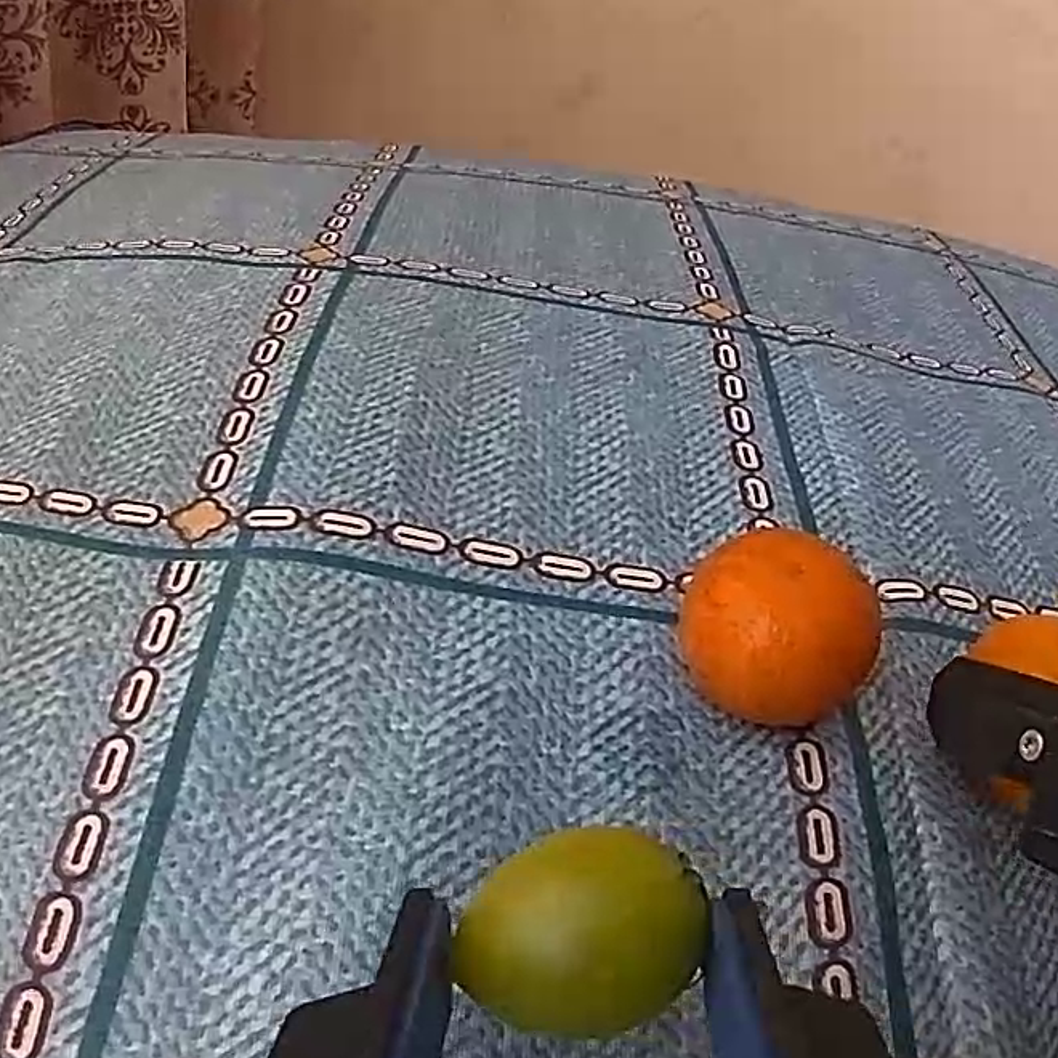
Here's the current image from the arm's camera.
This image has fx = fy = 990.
### Hey, how wide's the small green tomato? Answer in millimetres.
Close to 31 mm.

### How far off is the small green tomato from whoever took this picture? Answer in millimetres.
113 mm, roughly.

